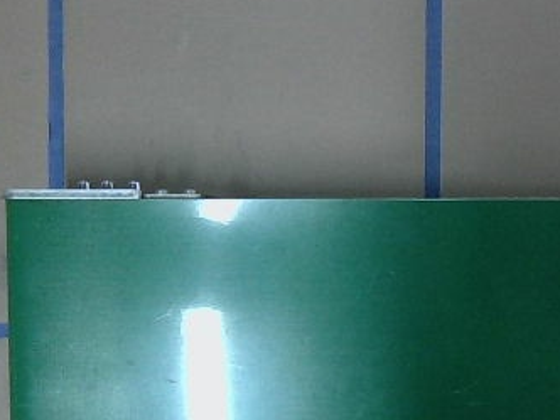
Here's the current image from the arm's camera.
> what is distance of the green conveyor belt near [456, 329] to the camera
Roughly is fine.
16 inches.
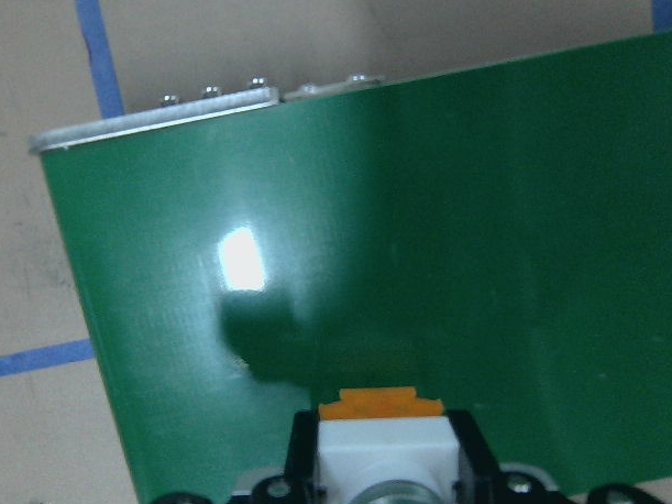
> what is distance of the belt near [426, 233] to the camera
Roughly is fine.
6 inches.
